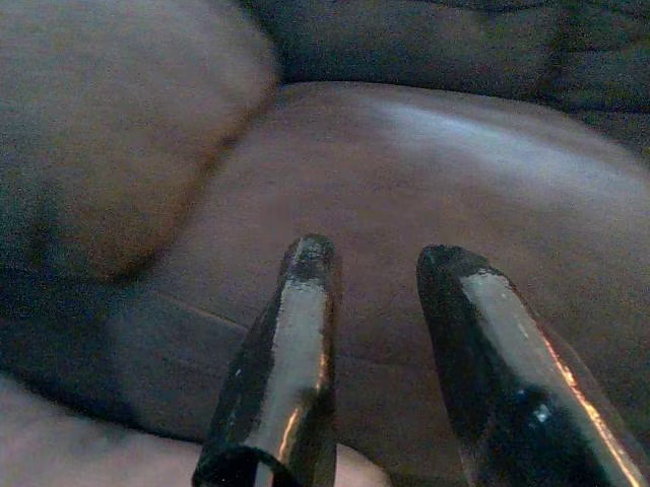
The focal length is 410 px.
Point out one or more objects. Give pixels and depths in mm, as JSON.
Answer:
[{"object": "smooth seat cushion", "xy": [427, 172], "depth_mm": 369}]

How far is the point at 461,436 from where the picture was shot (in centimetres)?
7.0

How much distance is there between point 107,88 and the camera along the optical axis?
27.3cm

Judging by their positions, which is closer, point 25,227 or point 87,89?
point 25,227

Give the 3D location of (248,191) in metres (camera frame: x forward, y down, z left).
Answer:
(0.344, -0.038, 0.065)

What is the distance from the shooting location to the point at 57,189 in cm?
22.3

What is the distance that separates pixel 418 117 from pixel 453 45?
238mm

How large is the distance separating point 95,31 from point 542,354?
1.183 ft

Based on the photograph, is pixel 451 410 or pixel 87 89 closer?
pixel 451 410

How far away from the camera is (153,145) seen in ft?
0.946

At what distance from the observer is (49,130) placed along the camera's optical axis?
0.227 meters

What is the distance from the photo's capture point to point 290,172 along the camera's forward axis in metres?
0.365

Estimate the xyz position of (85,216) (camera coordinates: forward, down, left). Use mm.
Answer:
(235, -11, 138)

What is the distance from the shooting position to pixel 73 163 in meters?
0.232

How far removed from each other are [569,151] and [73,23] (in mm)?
474

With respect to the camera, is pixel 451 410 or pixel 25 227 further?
pixel 25 227

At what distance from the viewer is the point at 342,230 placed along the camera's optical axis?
1.038 feet
